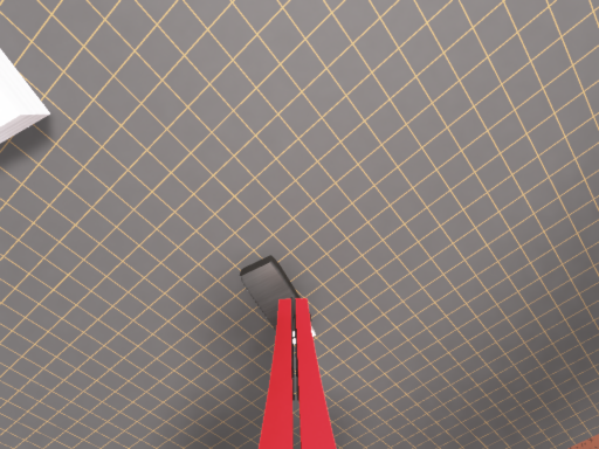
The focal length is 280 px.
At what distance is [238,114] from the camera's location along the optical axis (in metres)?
0.111

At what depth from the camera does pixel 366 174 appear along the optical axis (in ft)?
0.402

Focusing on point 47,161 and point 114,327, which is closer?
point 47,161

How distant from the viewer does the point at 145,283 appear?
138mm

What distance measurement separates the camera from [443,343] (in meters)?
0.161

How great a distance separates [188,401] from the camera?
0.557 feet

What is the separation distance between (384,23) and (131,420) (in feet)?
0.801

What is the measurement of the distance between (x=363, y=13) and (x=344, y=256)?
9.7cm

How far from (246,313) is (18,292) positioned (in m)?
0.109

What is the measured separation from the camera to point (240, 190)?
0.123m

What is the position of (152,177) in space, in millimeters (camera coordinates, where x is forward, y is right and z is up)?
(119, -61, 20)

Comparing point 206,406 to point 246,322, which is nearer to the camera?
point 246,322

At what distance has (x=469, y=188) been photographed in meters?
0.127

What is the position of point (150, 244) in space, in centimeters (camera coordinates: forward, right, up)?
(13.0, -6.8, -0.9)

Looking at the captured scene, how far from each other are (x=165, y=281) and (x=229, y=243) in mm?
38

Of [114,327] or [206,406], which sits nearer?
[114,327]

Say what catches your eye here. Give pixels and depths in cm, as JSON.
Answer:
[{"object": "plug", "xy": [269, 288], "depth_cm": 13.3}]

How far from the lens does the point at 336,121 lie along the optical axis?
11.4cm
